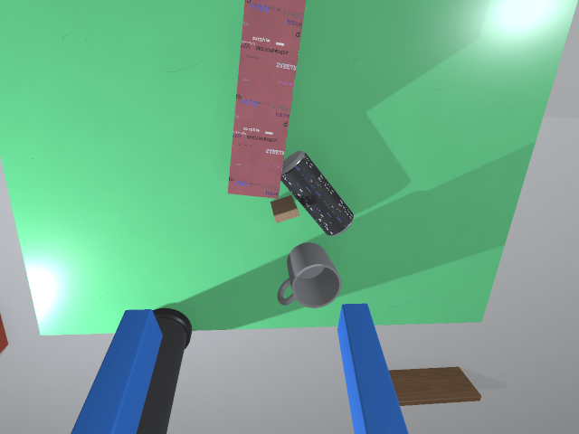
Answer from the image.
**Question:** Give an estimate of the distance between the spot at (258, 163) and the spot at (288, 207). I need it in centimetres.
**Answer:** roughly 11.7 cm

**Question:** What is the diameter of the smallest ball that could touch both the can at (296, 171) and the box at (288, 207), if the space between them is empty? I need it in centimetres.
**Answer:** roughly 0.4 cm

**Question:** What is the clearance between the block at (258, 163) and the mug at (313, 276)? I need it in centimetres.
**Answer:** roughly 12.7 cm

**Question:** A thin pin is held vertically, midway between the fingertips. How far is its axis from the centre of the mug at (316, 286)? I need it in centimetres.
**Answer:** roughly 22.5 cm

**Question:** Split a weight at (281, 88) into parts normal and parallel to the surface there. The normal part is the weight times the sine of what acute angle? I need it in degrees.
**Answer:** roughly 90 deg

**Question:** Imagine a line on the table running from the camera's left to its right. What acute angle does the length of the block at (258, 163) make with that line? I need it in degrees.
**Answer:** roughly 82 deg

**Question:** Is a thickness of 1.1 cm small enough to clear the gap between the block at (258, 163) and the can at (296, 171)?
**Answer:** no

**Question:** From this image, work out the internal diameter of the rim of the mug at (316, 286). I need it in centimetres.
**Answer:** roughly 6.8 cm

